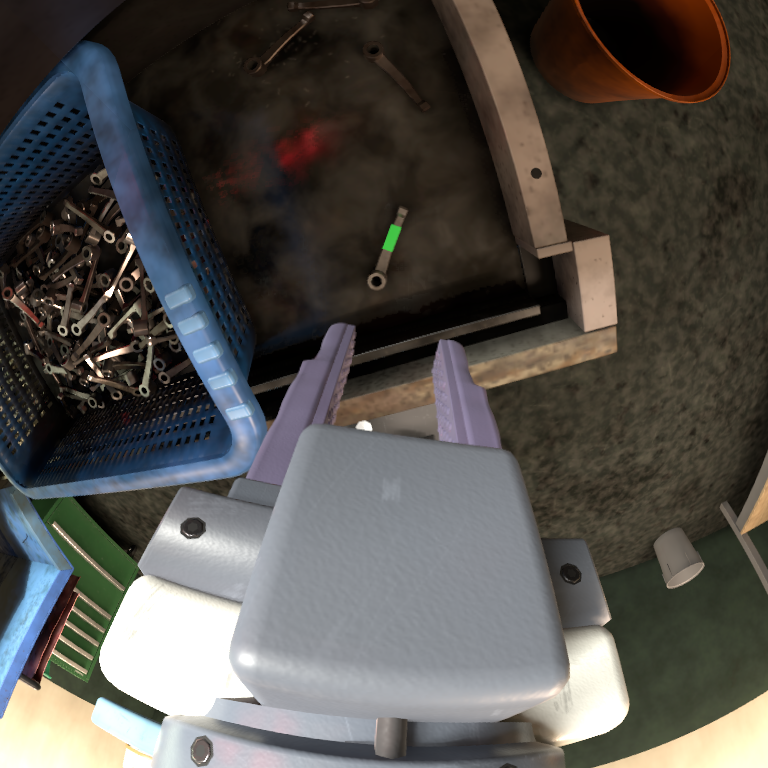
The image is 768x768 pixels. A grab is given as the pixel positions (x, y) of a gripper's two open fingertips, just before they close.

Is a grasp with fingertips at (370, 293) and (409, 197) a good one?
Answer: Yes

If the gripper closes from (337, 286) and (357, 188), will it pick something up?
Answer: No

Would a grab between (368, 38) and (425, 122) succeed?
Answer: Yes

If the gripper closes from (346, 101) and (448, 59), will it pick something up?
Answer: No

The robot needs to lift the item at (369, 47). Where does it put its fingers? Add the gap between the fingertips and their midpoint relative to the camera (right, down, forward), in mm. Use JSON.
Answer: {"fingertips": [[373, 38], [389, 98]], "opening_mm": 57, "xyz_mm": [-2, -247, 221]}

